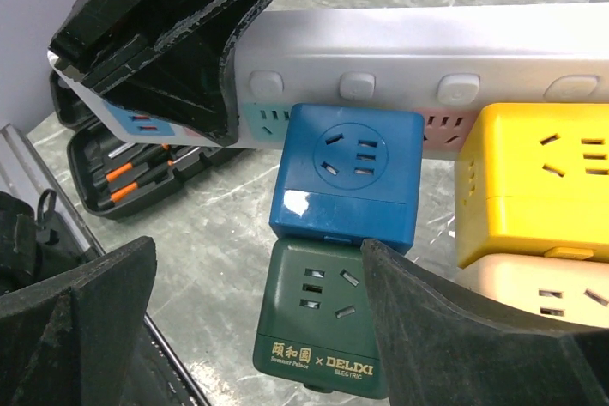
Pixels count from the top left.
In photo terms, if a rope tied to the white socket strip is pulled leftwards, does the white socket strip move toward the centre or away from the centre?
Answer:
toward the centre
To spot the white socket strip near the end of an edge-to-edge sweep of the photo, should the sweep begin at the right or left edge?
Answer:
left
Using the usual image convention with the origin at the top-left corner, which has a smaller row index: the blue plug cube near <346, 184> or the white socket strip?
Answer:
the white socket strip
